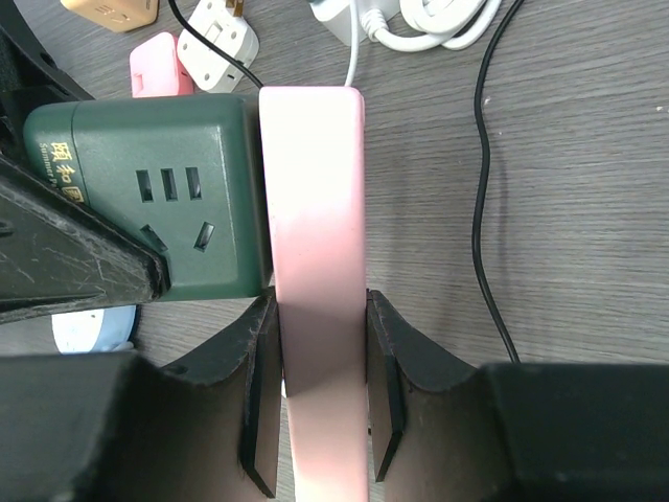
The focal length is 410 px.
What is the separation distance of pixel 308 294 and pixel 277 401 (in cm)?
3.6

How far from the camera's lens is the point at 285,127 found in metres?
0.104

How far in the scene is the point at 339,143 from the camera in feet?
0.356

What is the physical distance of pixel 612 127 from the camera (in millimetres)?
178

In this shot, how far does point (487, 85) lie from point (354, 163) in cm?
13.5

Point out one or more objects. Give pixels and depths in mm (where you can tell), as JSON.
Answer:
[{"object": "black cable", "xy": [485, 157]}, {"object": "strip", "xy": [315, 209], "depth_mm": 114}, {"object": "green cube", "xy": [158, 209], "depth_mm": 104}]

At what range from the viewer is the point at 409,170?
0.229 meters

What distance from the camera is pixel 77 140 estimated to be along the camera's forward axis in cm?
9.9

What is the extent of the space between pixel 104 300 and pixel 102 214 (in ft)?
0.075

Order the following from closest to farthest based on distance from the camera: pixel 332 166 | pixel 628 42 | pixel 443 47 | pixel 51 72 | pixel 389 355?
pixel 389 355 → pixel 332 166 → pixel 51 72 → pixel 628 42 → pixel 443 47

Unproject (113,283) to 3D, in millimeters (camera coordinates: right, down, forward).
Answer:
(-58, 9, 107)

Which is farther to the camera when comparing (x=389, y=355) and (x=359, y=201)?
(x=359, y=201)

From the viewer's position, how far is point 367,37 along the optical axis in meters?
0.246

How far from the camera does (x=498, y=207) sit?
0.203m

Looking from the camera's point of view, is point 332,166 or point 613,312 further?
point 613,312

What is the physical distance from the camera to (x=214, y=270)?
0.111m

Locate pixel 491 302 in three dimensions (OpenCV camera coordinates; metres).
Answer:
(0.077, 0.026, 0.201)
